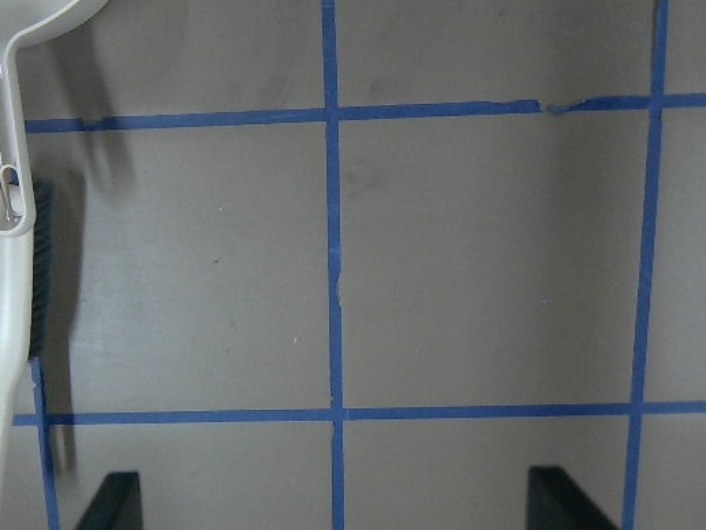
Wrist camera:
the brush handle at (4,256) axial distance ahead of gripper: 285 millimeters
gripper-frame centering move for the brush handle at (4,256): 211 millimeters to the left; 29 millimeters up
